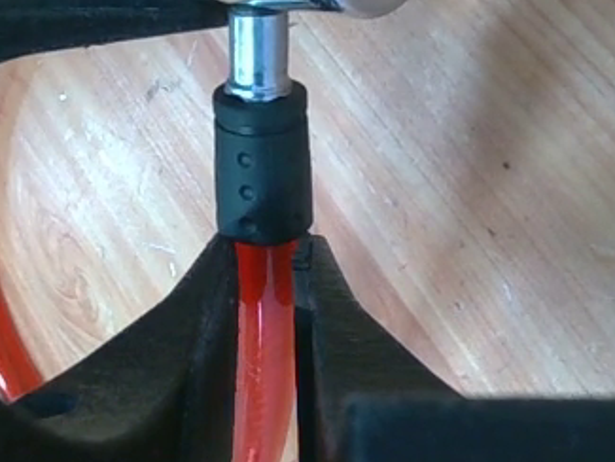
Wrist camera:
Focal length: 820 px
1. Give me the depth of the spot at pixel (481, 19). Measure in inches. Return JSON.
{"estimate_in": 6.2}
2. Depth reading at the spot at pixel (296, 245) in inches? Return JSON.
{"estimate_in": 5.5}
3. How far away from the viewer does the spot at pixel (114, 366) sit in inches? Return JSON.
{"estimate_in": 3.5}
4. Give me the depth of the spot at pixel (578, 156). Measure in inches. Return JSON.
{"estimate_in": 6.0}
